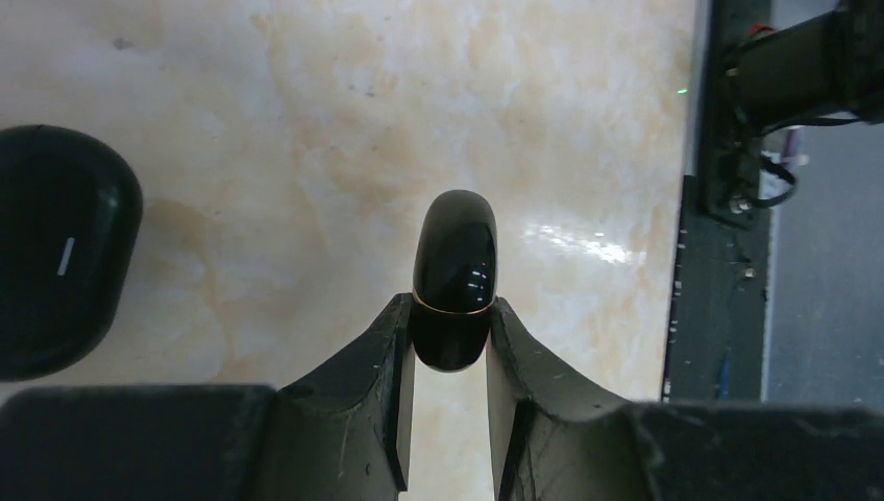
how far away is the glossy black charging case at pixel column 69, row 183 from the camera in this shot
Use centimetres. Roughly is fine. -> 12 cm
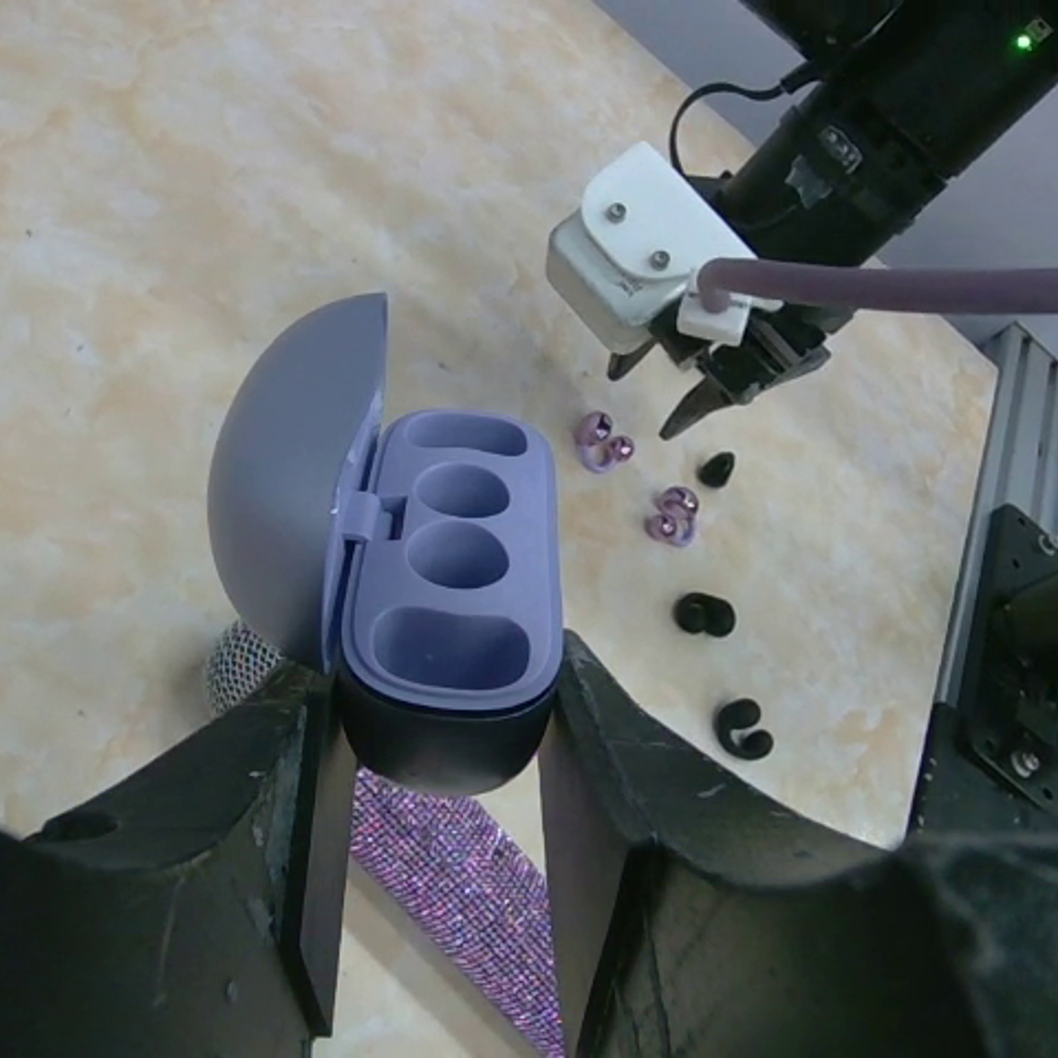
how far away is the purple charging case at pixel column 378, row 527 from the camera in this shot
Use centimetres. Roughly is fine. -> 12 cm
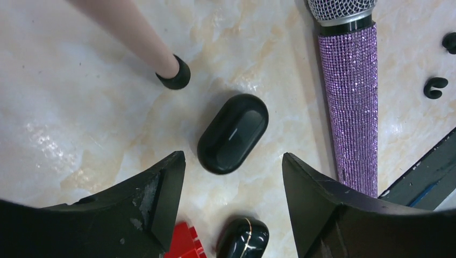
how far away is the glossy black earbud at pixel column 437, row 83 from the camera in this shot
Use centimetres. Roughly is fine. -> 27 cm
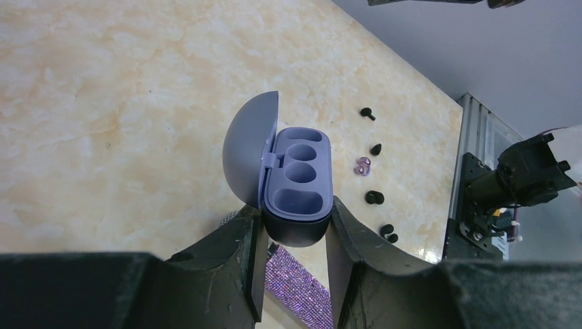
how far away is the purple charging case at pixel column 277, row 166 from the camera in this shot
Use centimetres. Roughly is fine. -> 12 cm
